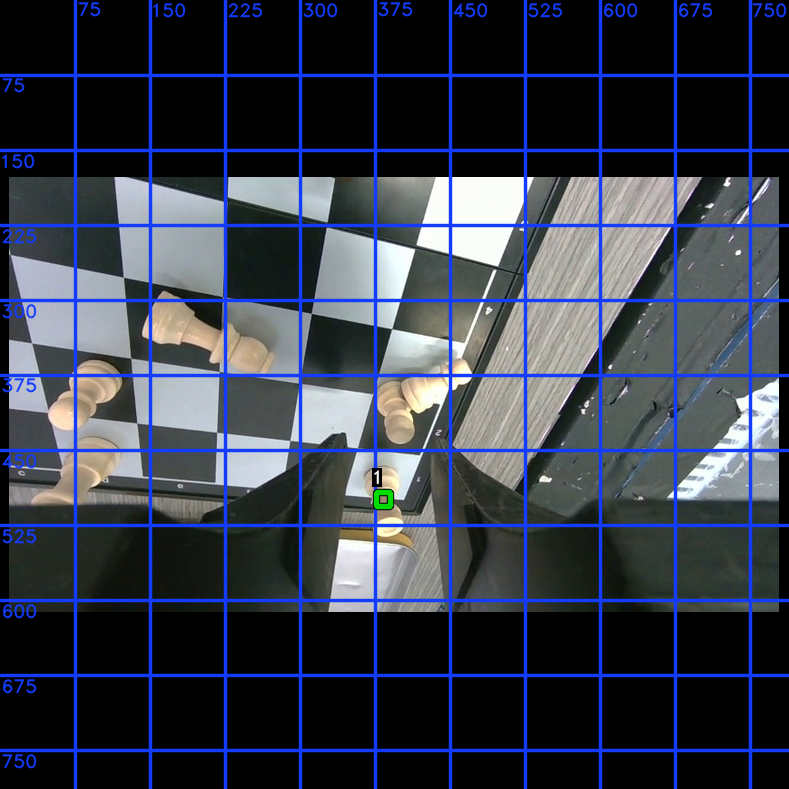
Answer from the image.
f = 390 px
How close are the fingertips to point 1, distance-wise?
Approximately 4.7 cm.
